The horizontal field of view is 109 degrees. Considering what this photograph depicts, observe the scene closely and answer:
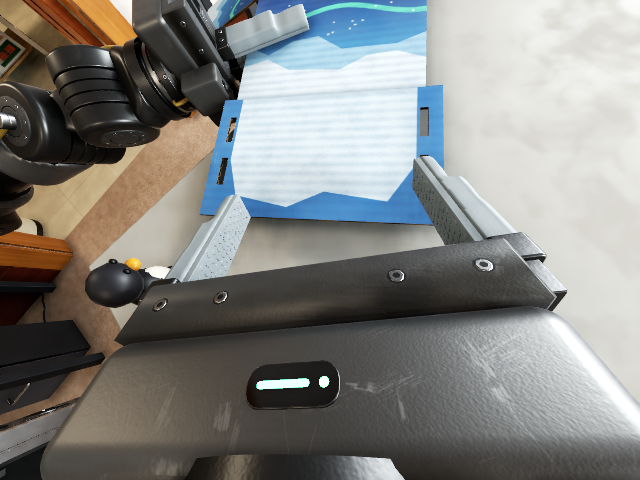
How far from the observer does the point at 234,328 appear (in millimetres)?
58

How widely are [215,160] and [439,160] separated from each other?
177 millimetres

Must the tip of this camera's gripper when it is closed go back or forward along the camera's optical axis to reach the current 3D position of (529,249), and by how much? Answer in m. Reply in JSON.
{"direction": "back", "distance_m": 0.080}

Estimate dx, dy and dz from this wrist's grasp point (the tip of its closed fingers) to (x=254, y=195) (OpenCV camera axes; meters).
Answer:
(-0.054, -0.003, 0.031)

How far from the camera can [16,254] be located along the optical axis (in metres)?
1.07

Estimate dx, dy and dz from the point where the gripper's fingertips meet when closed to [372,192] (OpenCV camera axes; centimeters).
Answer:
(3.5, -0.2, 1.4)

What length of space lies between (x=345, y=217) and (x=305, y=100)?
11.1 centimetres

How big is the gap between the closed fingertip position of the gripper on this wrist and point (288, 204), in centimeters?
3.6

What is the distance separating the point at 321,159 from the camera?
0.18 metres

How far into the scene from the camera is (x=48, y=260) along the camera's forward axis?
3.873 feet

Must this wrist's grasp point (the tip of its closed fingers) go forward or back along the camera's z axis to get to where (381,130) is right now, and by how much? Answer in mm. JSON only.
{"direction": "forward", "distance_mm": 24}

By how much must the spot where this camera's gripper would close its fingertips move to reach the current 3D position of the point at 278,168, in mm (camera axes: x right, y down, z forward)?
(-36, -25, 33)

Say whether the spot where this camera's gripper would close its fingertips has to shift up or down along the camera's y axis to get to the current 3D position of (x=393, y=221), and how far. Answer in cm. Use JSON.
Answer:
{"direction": "down", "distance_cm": 2.0}

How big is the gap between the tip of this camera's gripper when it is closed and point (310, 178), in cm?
3.1

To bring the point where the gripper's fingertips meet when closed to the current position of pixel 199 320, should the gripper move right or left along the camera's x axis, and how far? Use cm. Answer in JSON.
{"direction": "left", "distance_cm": 3.6}

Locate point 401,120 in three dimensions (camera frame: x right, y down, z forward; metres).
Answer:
(0.061, -0.090, 0.172)

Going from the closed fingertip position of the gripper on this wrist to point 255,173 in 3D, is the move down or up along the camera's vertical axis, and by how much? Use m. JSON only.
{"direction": "up", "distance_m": 0.022}

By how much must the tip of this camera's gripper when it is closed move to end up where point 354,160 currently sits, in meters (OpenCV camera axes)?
(0.023, -0.028, 0.022)

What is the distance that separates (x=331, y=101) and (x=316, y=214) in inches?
3.86

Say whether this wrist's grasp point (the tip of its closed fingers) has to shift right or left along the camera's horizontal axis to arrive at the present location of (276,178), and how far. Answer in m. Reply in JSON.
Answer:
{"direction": "left", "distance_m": 0.037}
